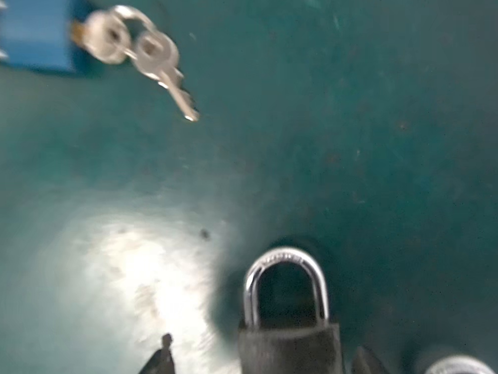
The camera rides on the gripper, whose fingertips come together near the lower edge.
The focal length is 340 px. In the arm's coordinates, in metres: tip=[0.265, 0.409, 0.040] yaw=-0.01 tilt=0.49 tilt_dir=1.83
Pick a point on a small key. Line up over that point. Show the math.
Small key: pixel (157, 53)
Spot straight below the gripper: (263, 351)
Error right in the picture ≈ -0.036 m
Error up in the picture ≈ 0.089 m
Picture right, in the arm's axes = (cos(yaw), sin(yaw)) = (cos(-0.01), sin(-0.01)) = (1.000, -0.010)
Picture up, in the arm's axes = (-sin(yaw), cos(yaw)) = (0.010, 1.000)
Move = error right × picture right + error up × picture up = -0.036 × (1.000, -0.010) + 0.089 × (0.010, 1.000) = (-0.035, 0.089) m
Target = tip + move = (0.265, 0.409) + (-0.035, 0.089) = (0.230, 0.498) m
Distance to move = √((-0.035)² + 0.089²) = 0.096 m
Lined up to begin with (within 0.02 m)? 0.096 ≥ 0.02, so no
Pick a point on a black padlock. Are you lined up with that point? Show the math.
Black padlock: pixel (293, 370)
Spot straight below the gripper: (263, 351)
Error right in the picture ≈ 0.009 m
Error up in the picture ≈ -0.005 m
Picture right, in the arm's axes = (cos(yaw), sin(yaw)) = (cos(-0.01), sin(-0.01)) = (1.000, -0.010)
Picture up, in the arm's axes = (-sin(yaw), cos(yaw)) = (0.010, 1.000)
Move = error right × picture right + error up × picture up = 0.009 × (1.000, -0.010) + (-0.005) × (0.010, 1.000) = (0.009, -0.005) m
Target = tip + move = (0.265, 0.409) + (0.009, -0.005) = (0.274, 0.404) m
Distance to move = √(0.009² + (-0.005)²) = 0.010 m
Lined up (within 0.02 m)? 0.010 < 0.02, so yes
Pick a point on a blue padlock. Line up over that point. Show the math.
Blue padlock: pixel (38, 11)
Spot straight below the gripper: (263, 351)
Error right in the picture ≈ -0.072 m
Error up in the picture ≈ 0.099 m
Picture right, in the arm's axes = (cos(yaw), sin(yaw)) = (cos(-0.01), sin(-0.01)) = (1.000, -0.010)
Picture up, in the arm's axes = (-sin(yaw), cos(yaw)) = (0.010, 1.000)
Move = error right × picture right + error up × picture up = -0.072 × (1.000, -0.010) + 0.099 × (0.010, 1.000) = (-0.071, 0.100) m
Target = tip + move = (0.265, 0.409) + (-0.071, 0.100) = (0.194, 0.509) m
Distance to move = √((-0.071)² + 0.100²) = 0.123 m
Lined up to begin with (within 0.02 m)? 0.123 ≥ 0.02, so no
